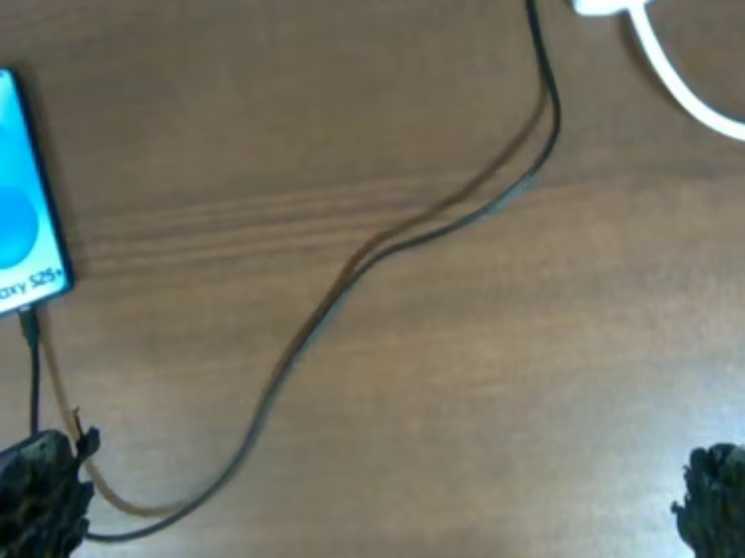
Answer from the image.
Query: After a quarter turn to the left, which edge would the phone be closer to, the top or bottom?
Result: bottom
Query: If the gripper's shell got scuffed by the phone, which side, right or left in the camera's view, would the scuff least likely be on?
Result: right
